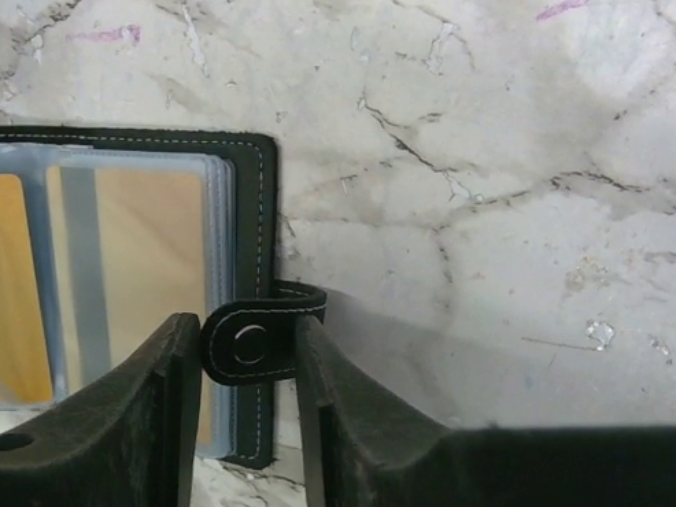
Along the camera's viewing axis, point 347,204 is 6.3 inches out.
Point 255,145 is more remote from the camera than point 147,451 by 3.2 inches.
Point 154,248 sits 6.7 inches from the camera.
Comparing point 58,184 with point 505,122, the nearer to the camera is point 505,122.
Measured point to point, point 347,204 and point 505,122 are 1.7 inches apart.
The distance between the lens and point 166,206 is 6.5 inches.
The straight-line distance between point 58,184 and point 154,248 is 1.4 inches.
